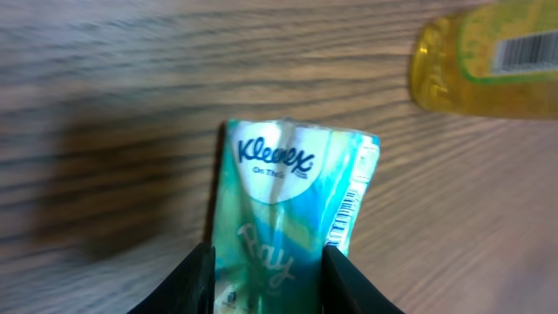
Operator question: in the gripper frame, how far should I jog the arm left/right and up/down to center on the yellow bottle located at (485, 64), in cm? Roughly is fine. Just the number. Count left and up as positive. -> [-10, 6]
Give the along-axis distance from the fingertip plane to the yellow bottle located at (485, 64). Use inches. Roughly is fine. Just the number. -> 3
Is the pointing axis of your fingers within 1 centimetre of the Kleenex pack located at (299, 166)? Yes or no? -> no
